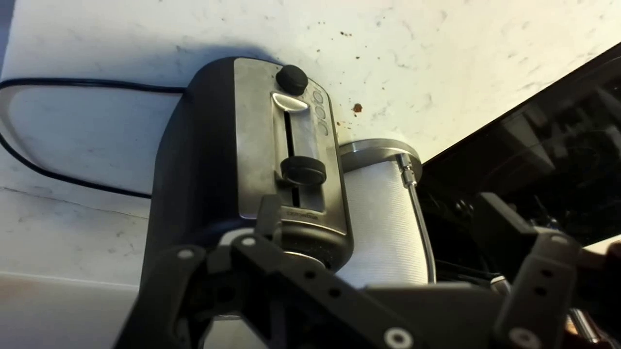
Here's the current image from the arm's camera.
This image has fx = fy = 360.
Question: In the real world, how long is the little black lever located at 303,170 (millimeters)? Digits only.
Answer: 33

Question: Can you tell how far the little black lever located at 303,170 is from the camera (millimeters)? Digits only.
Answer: 257

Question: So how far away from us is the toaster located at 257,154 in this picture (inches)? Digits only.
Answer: 10.4

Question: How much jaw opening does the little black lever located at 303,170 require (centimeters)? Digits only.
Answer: 2.2

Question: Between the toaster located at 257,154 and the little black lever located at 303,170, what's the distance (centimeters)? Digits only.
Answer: 3.8

